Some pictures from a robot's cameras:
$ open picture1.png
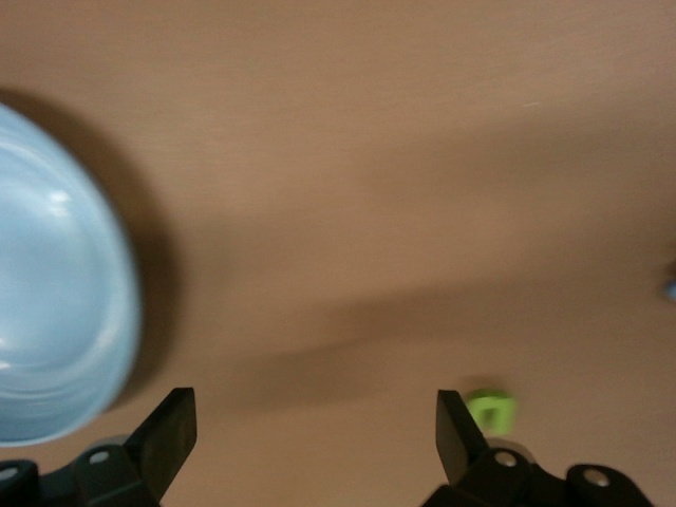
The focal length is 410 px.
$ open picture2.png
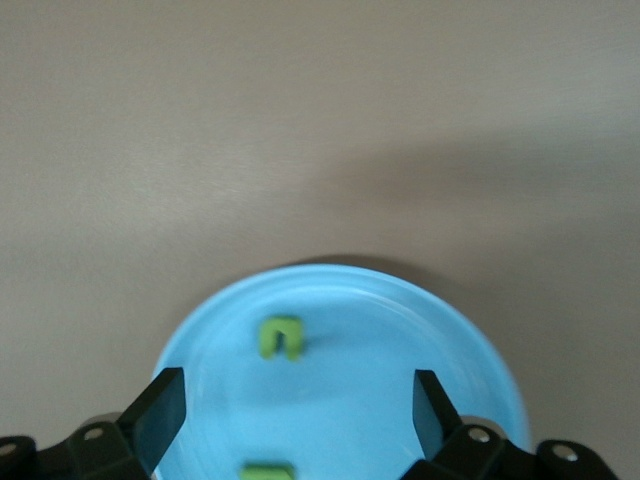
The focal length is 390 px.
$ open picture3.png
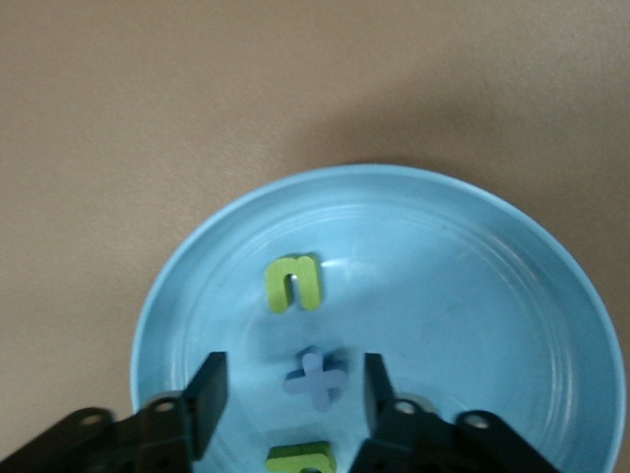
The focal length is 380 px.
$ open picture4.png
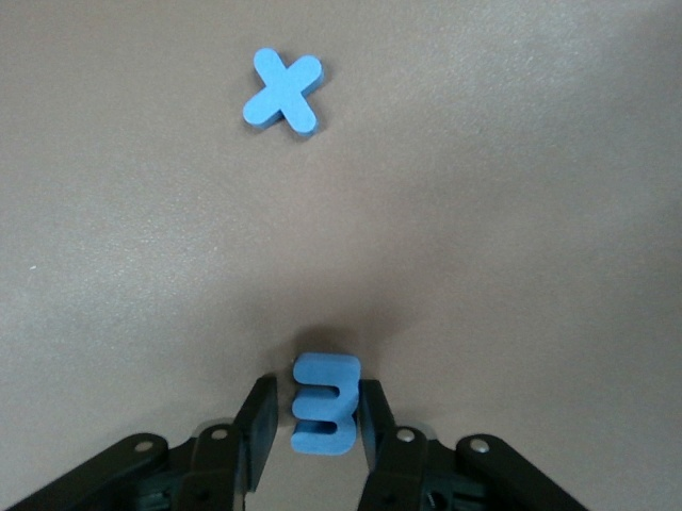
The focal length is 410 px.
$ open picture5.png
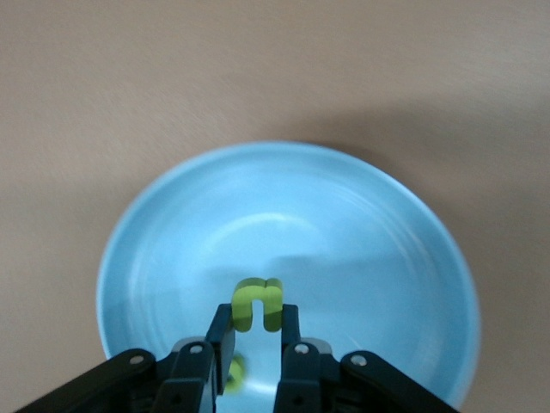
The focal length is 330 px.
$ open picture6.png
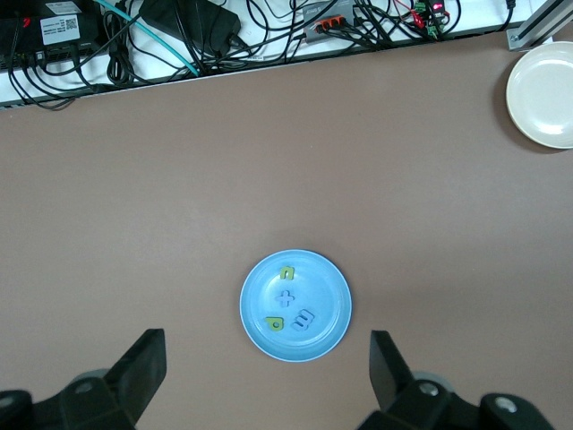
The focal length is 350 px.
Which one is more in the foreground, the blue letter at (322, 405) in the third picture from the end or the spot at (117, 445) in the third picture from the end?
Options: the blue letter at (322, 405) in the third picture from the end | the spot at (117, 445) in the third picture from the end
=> the spot at (117, 445) in the third picture from the end
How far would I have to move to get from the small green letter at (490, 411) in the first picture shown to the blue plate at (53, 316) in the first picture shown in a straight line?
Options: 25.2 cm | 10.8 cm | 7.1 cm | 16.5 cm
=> 25.2 cm
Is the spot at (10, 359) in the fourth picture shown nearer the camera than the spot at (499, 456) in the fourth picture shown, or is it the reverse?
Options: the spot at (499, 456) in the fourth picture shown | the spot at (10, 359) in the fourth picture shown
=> the spot at (499, 456) in the fourth picture shown
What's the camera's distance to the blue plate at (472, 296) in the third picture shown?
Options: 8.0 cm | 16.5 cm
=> 16.5 cm
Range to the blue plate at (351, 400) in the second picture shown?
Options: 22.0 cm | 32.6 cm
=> 22.0 cm
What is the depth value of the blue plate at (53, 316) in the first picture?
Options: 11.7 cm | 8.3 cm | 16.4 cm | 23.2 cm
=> 23.2 cm
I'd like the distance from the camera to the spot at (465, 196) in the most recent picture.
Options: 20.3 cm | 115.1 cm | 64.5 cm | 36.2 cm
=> 64.5 cm
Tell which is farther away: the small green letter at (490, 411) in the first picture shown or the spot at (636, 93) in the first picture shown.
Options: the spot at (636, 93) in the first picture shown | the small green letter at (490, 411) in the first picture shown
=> the small green letter at (490, 411) in the first picture shown
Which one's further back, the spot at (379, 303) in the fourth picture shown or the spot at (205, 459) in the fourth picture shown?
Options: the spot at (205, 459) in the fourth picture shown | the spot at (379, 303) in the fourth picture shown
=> the spot at (379, 303) in the fourth picture shown
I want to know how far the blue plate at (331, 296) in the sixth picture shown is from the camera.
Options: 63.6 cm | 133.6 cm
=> 63.6 cm
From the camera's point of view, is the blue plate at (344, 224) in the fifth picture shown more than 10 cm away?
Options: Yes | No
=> Yes
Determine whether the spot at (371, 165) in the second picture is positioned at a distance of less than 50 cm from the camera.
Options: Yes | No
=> Yes
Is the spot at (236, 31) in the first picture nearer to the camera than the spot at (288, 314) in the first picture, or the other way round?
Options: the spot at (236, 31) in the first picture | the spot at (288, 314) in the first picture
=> the spot at (236, 31) in the first picture
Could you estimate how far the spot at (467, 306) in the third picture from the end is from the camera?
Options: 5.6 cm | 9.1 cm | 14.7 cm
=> 14.7 cm
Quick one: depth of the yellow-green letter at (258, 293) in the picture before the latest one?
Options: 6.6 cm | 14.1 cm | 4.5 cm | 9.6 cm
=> 14.1 cm
